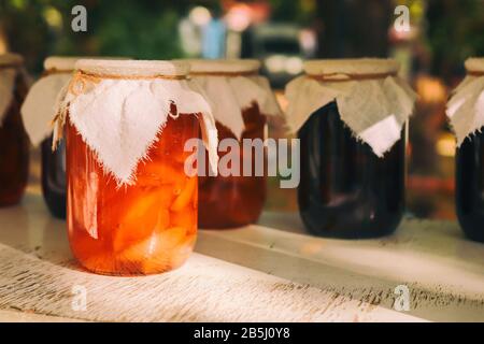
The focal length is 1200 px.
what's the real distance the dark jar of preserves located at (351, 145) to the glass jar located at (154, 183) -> ~210 millimeters
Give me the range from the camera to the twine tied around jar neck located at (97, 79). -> ~949 millimeters
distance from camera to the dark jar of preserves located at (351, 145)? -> ~1073 millimeters
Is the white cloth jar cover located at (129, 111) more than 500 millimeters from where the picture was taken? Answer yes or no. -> yes
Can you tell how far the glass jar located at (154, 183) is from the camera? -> ~950 millimeters
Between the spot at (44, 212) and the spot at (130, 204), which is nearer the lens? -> the spot at (130, 204)
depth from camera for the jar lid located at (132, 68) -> ~936 millimeters
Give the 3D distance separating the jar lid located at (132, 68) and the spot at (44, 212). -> ~330 millimeters
